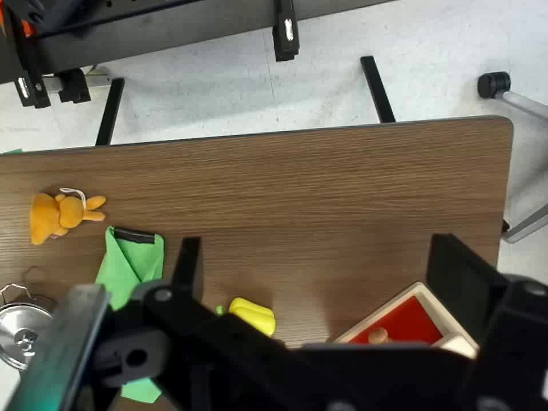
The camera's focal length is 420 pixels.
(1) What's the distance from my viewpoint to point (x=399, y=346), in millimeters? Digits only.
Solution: 100
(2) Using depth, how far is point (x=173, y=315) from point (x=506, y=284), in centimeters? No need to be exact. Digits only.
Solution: 10
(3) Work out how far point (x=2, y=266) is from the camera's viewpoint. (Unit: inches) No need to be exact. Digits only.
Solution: 21
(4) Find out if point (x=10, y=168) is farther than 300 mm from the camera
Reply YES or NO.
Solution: YES
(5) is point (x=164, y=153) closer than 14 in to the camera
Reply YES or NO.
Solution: NO
